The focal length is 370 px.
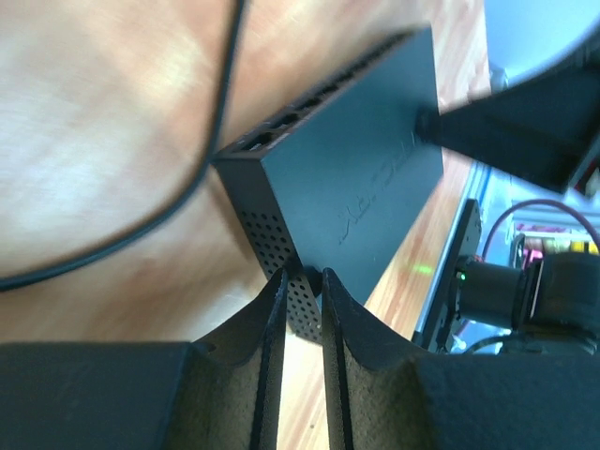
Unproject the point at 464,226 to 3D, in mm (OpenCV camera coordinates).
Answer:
(172, -1, 396)

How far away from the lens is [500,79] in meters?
0.49

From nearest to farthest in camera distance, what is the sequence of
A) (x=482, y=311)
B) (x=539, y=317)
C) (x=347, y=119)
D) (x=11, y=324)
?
(x=11, y=324) < (x=347, y=119) < (x=539, y=317) < (x=482, y=311)

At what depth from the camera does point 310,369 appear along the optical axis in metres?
0.20

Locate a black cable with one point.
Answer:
[214, 141]

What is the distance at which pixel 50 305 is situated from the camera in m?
0.09

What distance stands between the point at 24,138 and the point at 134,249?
40 millimetres

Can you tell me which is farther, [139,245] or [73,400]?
[139,245]

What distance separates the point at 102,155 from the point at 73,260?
0.03 metres

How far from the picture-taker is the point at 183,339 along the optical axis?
0.422 ft

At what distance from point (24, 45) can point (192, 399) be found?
9.2cm

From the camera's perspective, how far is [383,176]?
18.4 cm

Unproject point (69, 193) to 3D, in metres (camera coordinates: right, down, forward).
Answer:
(-0.061, -0.009, 0.093)

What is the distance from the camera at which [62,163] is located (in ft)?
0.30

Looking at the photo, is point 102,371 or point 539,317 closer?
point 102,371

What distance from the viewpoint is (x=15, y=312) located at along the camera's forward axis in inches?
3.44

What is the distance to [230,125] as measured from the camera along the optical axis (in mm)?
133

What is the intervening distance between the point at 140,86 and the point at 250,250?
7.2 cm
